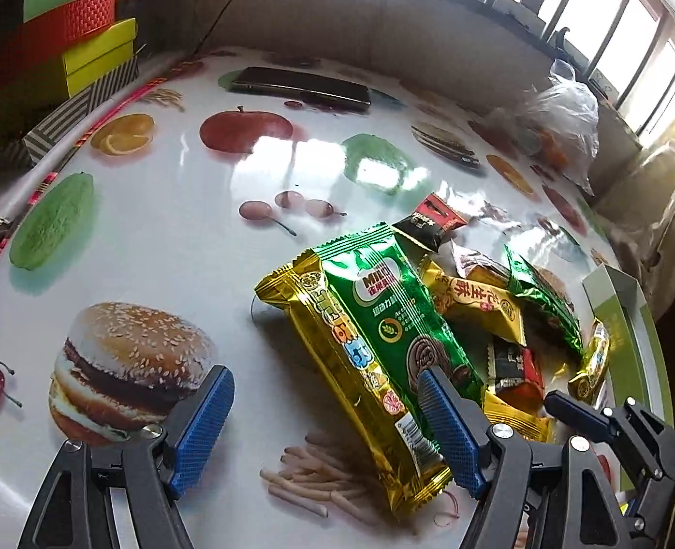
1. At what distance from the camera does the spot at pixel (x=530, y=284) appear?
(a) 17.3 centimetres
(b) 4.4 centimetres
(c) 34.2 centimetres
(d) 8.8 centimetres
(a) 17.3 centimetres
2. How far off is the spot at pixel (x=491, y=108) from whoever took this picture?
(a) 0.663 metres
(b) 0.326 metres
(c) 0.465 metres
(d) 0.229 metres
(c) 0.465 metres
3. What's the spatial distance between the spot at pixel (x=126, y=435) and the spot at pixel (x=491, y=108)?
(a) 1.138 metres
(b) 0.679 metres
(b) 0.679 metres
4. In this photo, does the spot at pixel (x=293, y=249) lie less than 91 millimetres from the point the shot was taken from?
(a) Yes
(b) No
(b) No
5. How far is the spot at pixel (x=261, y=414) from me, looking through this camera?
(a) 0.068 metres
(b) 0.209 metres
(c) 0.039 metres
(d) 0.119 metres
(d) 0.119 metres
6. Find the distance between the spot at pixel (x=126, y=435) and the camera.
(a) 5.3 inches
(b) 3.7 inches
(b) 3.7 inches
